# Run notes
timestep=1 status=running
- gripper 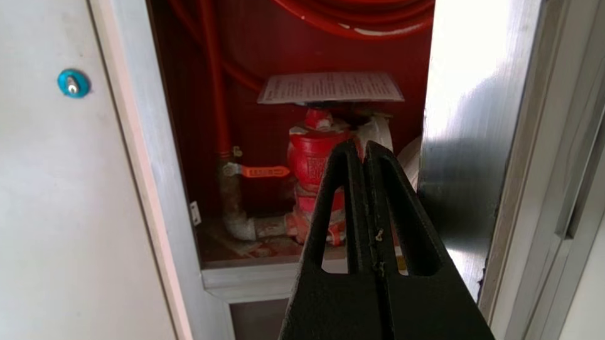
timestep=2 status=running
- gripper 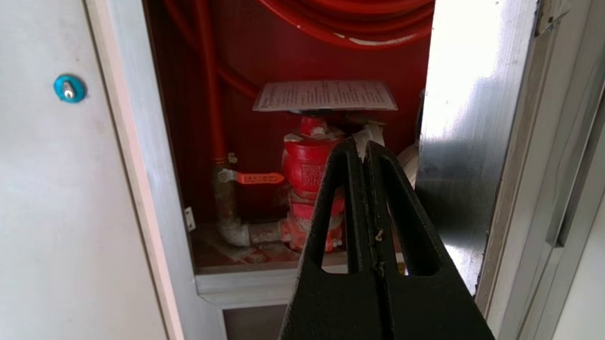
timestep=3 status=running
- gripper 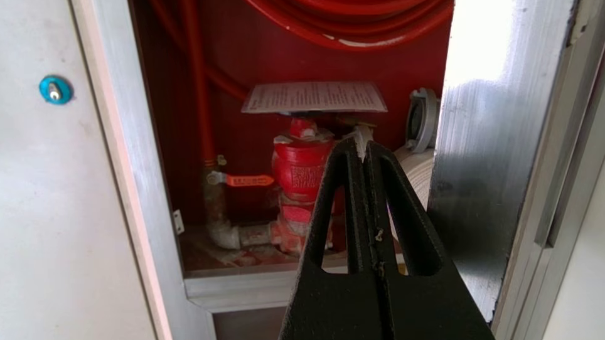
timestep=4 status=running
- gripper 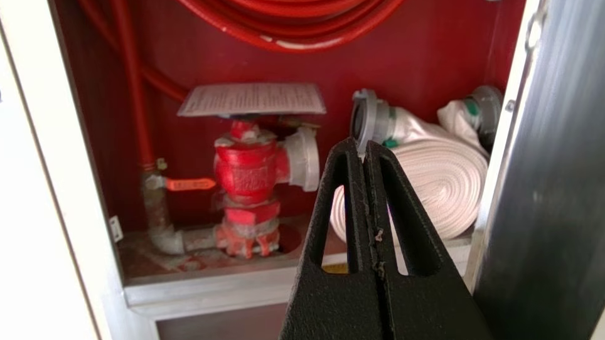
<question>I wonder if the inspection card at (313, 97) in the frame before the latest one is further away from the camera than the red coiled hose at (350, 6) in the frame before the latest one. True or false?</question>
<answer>True.</answer>
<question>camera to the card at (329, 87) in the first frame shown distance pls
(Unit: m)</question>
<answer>0.587 m.</answer>
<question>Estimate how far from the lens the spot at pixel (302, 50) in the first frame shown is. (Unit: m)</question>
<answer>0.661 m.</answer>
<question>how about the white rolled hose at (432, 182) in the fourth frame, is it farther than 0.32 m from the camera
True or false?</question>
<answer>True.</answer>
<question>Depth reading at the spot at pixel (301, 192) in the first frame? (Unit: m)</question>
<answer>0.682 m.</answer>
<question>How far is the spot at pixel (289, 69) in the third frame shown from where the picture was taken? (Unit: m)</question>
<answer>0.674 m.</answer>
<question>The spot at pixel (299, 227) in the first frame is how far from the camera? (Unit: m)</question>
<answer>0.714 m.</answer>
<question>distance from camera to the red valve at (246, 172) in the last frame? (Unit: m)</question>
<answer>0.630 m.</answer>
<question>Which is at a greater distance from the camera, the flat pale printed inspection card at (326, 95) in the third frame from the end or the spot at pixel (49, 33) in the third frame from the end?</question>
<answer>The spot at pixel (49, 33) in the third frame from the end.</answer>
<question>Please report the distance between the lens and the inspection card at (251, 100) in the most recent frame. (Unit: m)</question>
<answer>0.584 m.</answer>
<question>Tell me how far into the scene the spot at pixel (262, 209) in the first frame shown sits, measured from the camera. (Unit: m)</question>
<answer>0.765 m.</answer>
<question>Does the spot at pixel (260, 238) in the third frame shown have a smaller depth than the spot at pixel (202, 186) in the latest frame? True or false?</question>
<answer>False.</answer>
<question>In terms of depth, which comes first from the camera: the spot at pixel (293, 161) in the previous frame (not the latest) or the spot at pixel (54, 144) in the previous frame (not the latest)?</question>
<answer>The spot at pixel (293, 161) in the previous frame (not the latest).</answer>
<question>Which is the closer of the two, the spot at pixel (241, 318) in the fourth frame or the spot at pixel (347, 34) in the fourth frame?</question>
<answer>The spot at pixel (347, 34) in the fourth frame.</answer>
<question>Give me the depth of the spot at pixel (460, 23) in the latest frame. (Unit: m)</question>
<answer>0.687 m.</answer>
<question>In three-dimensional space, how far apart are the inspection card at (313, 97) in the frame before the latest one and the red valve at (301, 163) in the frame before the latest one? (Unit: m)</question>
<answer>0.103 m.</answer>
